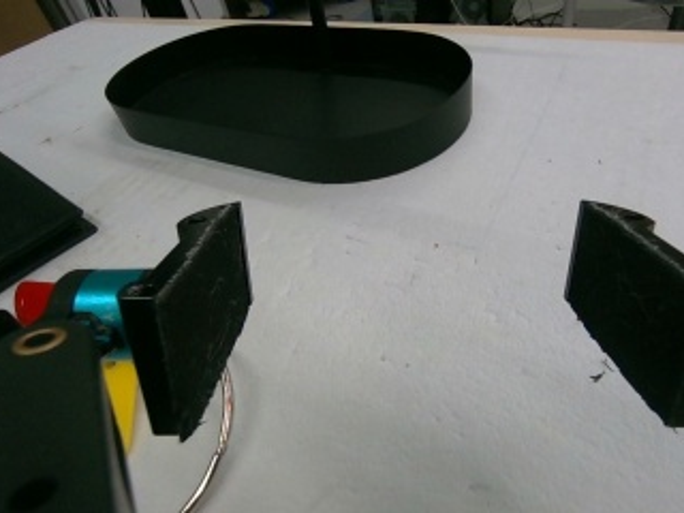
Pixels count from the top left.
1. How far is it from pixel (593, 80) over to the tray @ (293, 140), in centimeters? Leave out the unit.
21.3
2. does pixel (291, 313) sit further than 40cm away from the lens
No
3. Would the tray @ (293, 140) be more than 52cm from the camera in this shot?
No
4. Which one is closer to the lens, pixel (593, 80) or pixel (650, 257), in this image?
pixel (650, 257)
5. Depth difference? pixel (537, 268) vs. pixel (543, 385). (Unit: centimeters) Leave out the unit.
3.9
